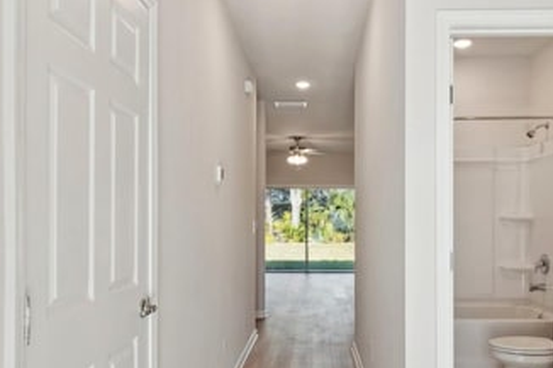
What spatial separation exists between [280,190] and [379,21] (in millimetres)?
9815

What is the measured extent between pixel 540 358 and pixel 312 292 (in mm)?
6470

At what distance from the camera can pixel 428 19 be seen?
232 cm

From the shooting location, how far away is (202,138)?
317cm

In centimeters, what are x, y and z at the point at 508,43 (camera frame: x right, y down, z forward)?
(196, -118, 466)

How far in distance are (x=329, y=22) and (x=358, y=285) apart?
7.44 ft

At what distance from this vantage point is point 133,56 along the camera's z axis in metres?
1.94

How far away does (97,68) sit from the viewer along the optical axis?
5.32 feet

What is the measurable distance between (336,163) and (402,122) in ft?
28.7

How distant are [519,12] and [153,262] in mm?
1806

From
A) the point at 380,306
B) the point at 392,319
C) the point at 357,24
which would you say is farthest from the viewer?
the point at 357,24

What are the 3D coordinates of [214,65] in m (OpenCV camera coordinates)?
(-0.39, -0.75, 3.56)

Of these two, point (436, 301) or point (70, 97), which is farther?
point (436, 301)

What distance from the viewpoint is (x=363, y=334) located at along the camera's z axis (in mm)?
4359

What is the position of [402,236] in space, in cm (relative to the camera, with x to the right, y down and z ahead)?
(54, 23, 232)

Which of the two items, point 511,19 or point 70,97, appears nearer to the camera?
point 70,97

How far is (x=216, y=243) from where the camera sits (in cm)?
359

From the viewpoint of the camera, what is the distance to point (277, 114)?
764 centimetres

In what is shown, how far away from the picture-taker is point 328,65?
5.37 m

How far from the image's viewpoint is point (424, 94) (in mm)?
2292

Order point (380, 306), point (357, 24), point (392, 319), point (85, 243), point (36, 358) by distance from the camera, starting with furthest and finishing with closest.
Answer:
point (357, 24) → point (380, 306) → point (392, 319) → point (85, 243) → point (36, 358)

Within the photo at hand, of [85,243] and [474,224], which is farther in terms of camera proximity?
[474,224]

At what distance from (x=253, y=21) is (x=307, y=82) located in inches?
72.9
